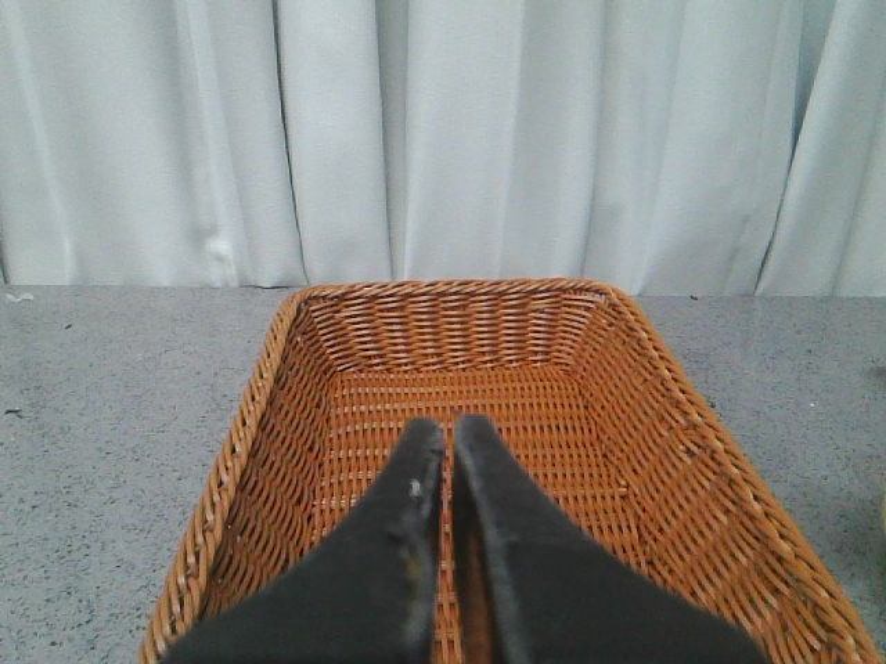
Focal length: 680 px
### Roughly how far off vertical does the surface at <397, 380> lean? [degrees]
88 degrees

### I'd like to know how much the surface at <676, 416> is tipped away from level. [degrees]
66 degrees

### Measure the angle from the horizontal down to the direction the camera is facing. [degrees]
28 degrees

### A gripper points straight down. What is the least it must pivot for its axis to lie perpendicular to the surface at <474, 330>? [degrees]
72 degrees

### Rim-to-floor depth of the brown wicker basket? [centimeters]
5.5 cm

